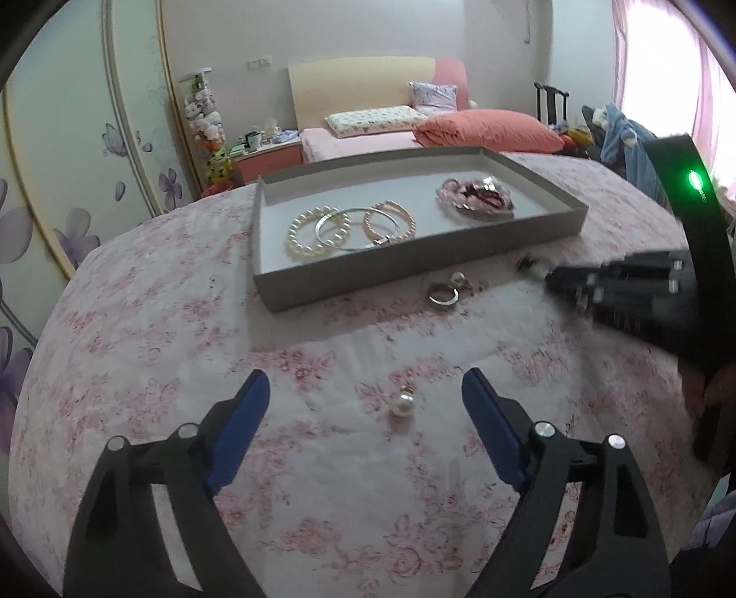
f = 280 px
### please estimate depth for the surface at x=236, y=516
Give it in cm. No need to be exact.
The camera is 10cm from the surface at x=236, y=516.

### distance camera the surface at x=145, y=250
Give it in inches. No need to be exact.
Maybe 11in.

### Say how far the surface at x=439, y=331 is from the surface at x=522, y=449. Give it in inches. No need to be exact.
It comes to 4in.

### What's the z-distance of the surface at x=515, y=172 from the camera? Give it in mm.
313mm, roughly.

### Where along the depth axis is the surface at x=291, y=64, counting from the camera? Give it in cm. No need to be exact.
It's 147cm away.

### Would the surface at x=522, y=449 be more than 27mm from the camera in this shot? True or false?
True

